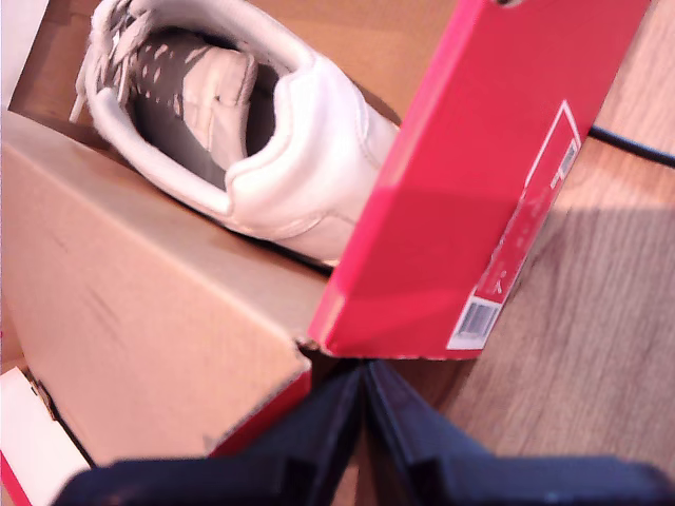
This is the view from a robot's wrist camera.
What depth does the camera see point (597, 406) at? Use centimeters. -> 16.8
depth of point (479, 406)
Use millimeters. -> 189
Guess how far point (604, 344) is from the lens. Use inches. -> 6.7
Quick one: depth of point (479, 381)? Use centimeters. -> 19.0
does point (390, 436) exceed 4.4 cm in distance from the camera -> yes
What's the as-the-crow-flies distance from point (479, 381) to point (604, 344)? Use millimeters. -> 47
